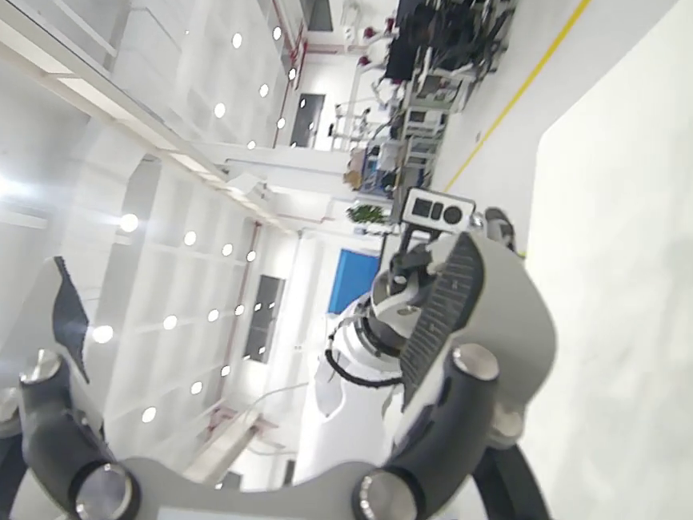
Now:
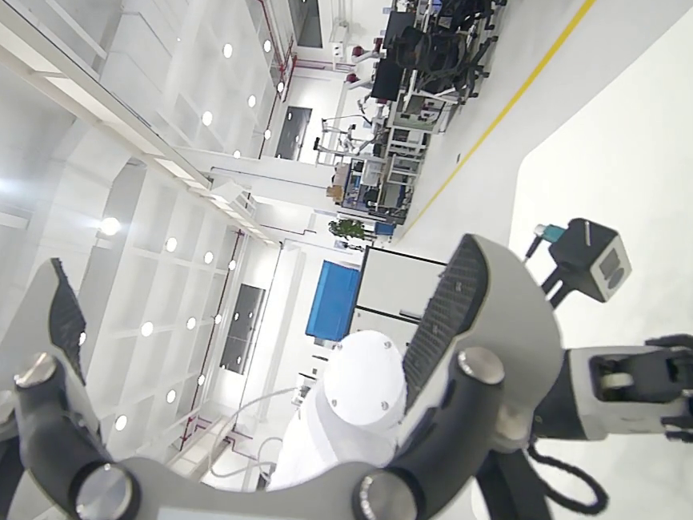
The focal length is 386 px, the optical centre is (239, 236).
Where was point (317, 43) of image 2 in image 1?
[327, 27]
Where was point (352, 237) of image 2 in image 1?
[371, 223]
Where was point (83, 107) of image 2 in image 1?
[96, 106]
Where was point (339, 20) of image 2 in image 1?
[349, 2]
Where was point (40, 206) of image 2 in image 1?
[60, 206]
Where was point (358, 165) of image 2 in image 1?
[375, 149]
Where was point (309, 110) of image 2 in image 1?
[322, 97]
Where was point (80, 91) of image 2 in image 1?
[92, 90]
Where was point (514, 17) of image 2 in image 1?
out of view
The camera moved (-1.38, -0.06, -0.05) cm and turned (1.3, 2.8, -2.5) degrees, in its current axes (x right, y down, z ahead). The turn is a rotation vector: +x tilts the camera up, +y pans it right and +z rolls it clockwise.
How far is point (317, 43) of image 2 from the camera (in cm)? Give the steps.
Match in image 1: (327, 27)
Lens distortion: small
With the camera's turn undone = (327, 27) rotated by (-1.3, -2.8, 2.5) degrees = (315, 44)
Shift in x = 315 - 317 = -2 px, too small to triangulate
Depth ≈ 761.9 cm
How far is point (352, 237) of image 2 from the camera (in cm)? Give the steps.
Match in image 1: (371, 223)
Lens distortion: small
With the camera's turn undone = (371, 223) rotated by (-1.3, -2.8, 2.5) degrees = (350, 237)
Shift in x = 350 - 352 = -2 px, too small to triangulate
Depth ≈ 656.6 cm
